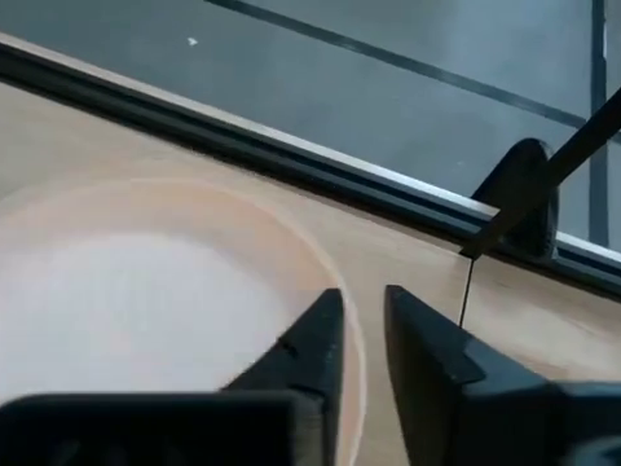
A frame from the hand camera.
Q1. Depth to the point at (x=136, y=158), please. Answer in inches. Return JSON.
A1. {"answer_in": 10.1}

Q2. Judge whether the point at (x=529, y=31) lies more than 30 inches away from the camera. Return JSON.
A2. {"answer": true}

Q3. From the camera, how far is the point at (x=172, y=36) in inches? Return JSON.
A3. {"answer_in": 62.7}

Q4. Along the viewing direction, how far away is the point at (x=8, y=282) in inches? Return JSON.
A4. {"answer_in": 7.8}

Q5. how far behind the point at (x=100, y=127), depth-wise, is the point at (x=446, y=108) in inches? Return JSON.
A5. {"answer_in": 52.3}

